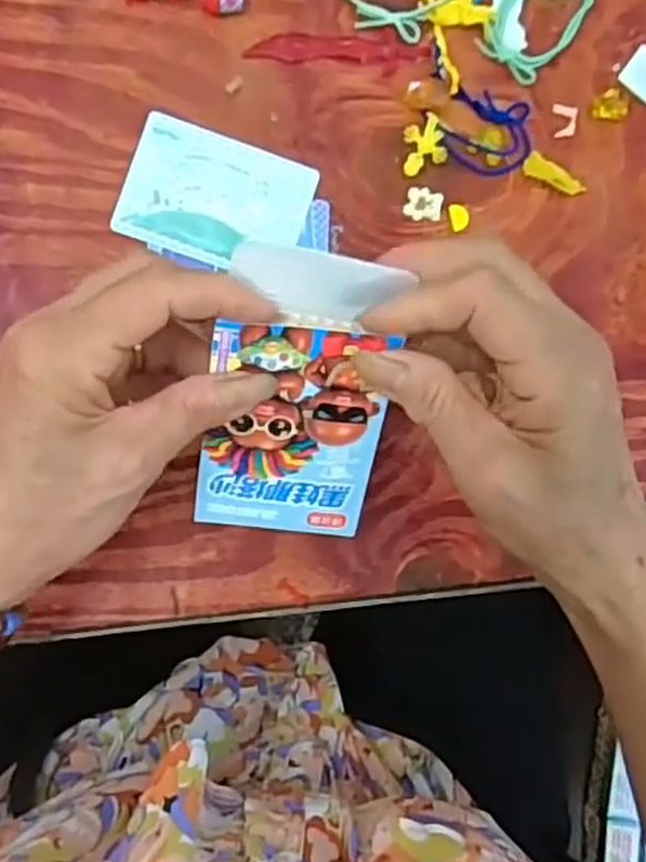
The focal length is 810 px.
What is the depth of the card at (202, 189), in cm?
39.2
